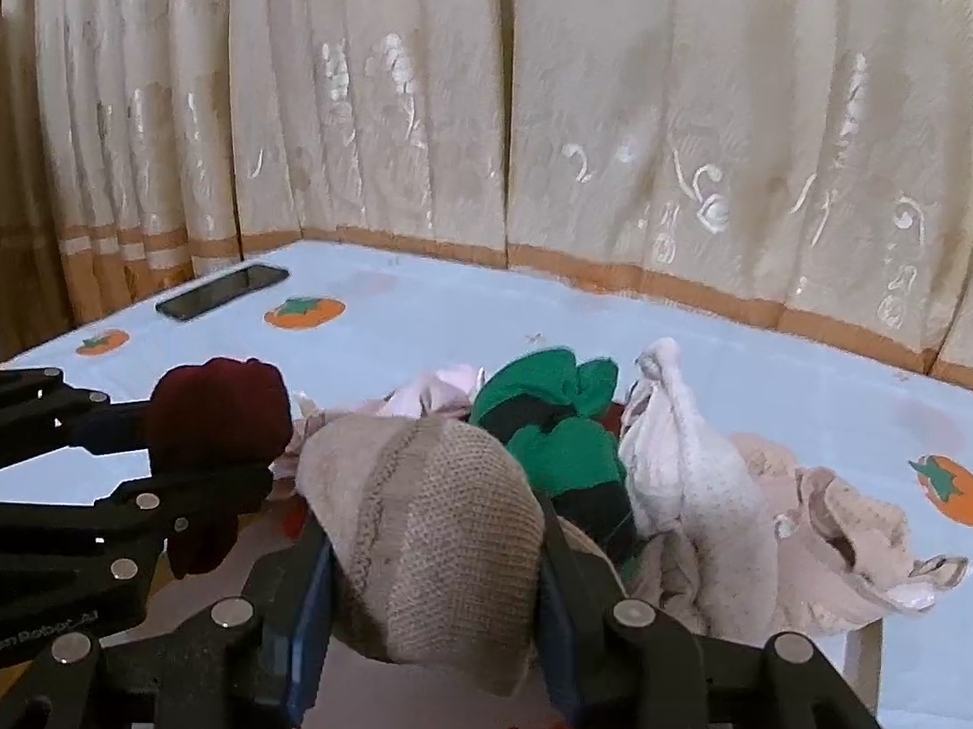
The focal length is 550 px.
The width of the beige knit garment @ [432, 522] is 3.9 centimetres.
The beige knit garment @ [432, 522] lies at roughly 9.8 centimetres from the camera.
